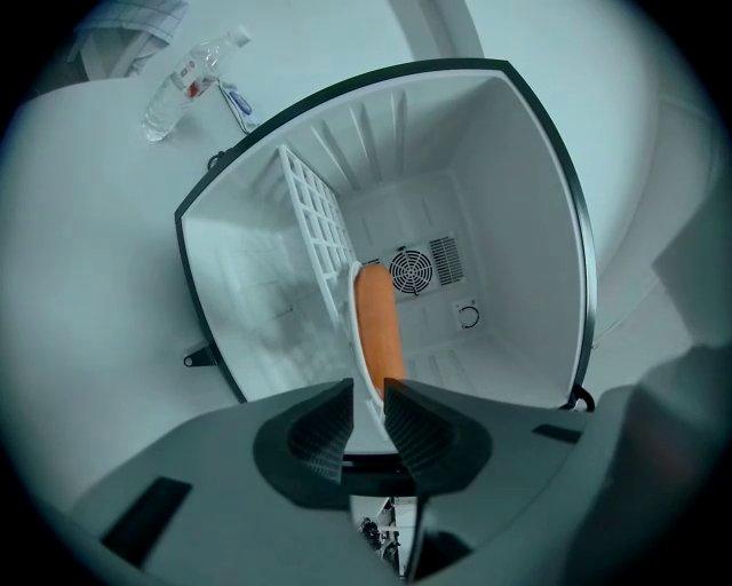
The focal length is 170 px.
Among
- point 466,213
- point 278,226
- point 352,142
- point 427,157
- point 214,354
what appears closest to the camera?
point 352,142

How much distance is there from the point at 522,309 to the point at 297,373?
0.385 m

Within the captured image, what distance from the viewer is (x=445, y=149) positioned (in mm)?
203

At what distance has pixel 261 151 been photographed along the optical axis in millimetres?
126

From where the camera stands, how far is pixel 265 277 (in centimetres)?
29.1

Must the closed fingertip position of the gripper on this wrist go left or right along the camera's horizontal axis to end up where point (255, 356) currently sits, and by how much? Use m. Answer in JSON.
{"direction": "left", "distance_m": 0.175}

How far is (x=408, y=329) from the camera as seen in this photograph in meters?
0.346

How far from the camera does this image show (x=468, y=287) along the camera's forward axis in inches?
12.17

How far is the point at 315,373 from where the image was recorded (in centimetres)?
33.7

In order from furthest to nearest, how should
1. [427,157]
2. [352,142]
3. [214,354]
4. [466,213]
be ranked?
[466,213], [427,157], [214,354], [352,142]

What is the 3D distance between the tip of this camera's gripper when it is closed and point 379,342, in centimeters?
6.2

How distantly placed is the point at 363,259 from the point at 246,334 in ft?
0.794

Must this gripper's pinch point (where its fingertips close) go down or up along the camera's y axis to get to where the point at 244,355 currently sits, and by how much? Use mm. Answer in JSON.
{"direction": "down", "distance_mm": 34}

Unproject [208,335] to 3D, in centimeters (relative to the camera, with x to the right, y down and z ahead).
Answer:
(-21.1, 5.6, 18.0)

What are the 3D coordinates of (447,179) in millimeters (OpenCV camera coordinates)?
(152, -216, 272)

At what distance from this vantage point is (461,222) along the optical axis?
28.7cm

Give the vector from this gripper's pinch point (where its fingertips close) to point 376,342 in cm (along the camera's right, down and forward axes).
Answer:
(0.2, -0.4, 6.2)

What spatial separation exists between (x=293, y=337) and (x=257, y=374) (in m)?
0.106

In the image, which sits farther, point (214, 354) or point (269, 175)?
point (214, 354)

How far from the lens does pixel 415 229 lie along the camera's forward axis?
0.306 meters

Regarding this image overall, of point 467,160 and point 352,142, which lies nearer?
point 352,142

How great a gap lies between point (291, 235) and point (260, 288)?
14.3 cm

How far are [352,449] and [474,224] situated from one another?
39.2cm

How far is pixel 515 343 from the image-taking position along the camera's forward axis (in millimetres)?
224

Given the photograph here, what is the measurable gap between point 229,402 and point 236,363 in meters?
0.080

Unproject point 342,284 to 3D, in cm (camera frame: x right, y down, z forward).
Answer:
(-2.6, -1.0, 18.5)

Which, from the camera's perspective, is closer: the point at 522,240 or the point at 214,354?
the point at 522,240
